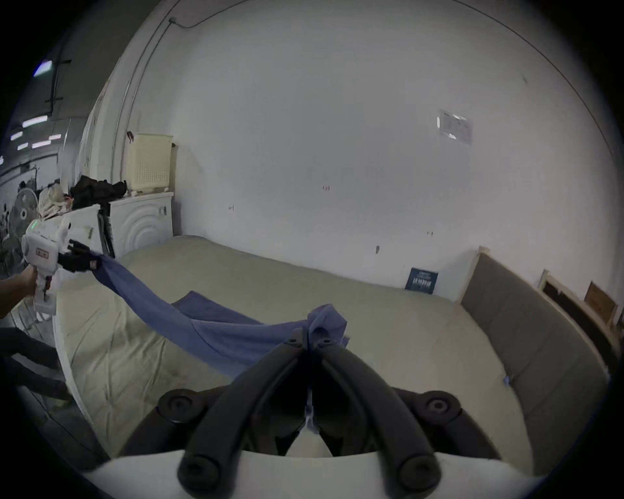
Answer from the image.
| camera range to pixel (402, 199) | 87 cm |
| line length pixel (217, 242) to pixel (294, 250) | 64 cm |
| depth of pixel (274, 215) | 109 cm |
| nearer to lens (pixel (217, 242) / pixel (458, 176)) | Pixel (458, 176) |
